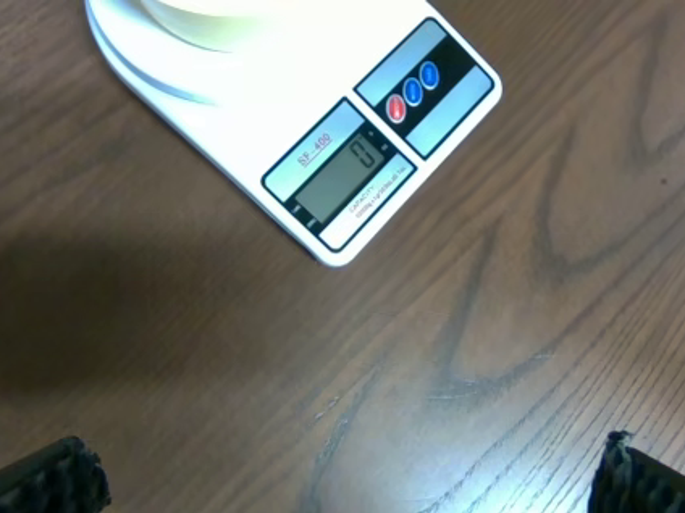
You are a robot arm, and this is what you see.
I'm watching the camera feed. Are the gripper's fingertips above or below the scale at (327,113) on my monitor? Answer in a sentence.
The gripper's fingertips appear below the scale at (327,113) in the picture.
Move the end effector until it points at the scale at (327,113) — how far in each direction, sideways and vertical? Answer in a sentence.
To line the gripper up with the scale, it should move 12 mm to the left and 35 mm up.
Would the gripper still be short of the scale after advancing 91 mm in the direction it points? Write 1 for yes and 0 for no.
1
